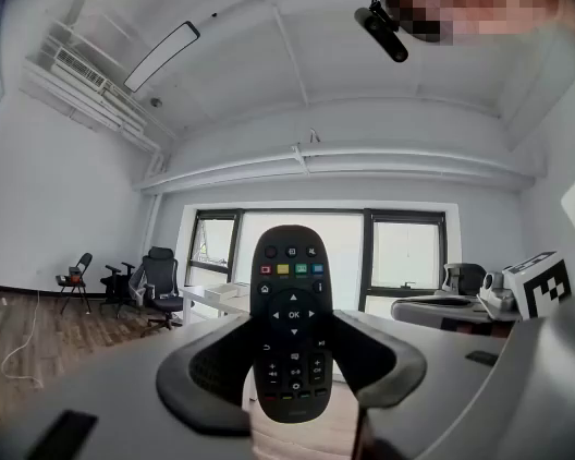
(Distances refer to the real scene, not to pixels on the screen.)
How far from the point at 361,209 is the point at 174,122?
11.167 ft

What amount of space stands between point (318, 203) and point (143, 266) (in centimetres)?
235.8

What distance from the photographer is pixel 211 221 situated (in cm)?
263.5

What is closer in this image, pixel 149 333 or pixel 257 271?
pixel 257 271

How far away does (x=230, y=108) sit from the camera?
2.151 metres

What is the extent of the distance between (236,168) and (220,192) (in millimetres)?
619

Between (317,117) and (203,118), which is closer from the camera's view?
(317,117)

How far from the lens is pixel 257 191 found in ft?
6.369

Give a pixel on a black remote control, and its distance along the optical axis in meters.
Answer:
(292, 323), 0.096 meters

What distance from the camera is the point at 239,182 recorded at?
2040 millimetres

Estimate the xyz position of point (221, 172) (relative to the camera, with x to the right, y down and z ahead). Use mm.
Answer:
(-753, -657, 1764)

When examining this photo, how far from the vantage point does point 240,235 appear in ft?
7.458

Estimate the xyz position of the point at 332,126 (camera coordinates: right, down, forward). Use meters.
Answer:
(0.517, -1.194, 1.693)

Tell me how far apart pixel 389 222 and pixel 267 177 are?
1.467m

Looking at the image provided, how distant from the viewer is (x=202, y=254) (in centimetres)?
261.2

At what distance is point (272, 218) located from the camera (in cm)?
219.3

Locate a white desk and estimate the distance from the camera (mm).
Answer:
(198,293), 1235 mm

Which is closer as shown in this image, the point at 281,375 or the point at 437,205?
the point at 281,375

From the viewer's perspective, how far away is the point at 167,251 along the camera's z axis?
2.067 meters
